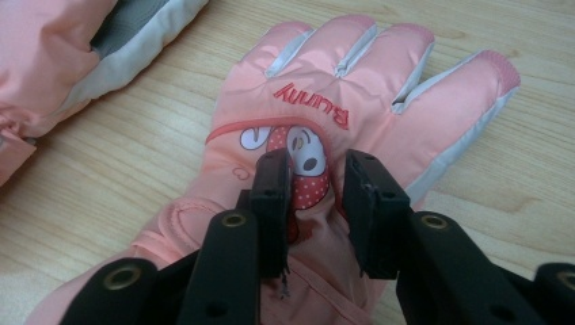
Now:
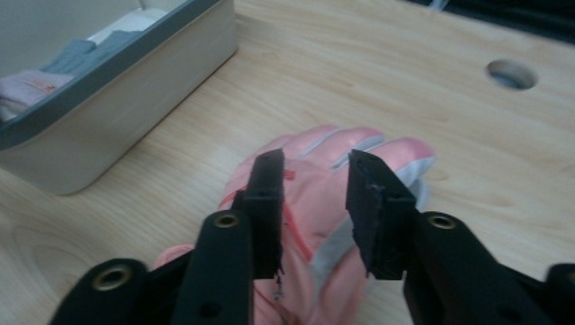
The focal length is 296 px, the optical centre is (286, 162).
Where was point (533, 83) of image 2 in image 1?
out of view
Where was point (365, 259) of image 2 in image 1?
on the gripper
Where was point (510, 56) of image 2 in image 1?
out of view
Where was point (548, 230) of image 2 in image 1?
[377, 16]
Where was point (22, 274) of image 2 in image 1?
out of view
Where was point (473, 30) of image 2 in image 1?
out of view
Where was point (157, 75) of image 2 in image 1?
out of view
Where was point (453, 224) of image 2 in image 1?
on the gripper
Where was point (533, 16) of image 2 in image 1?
out of view
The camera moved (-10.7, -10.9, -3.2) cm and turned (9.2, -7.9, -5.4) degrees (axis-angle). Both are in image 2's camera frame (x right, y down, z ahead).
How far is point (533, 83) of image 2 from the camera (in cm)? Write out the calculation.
Same point in image 1: out of view, so can't triangulate
Depth ≈ 31.1 cm
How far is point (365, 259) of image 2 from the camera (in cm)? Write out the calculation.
Same point in image 1: it moves with the camera, so can't triangulate
Depth ≈ 8.3 cm
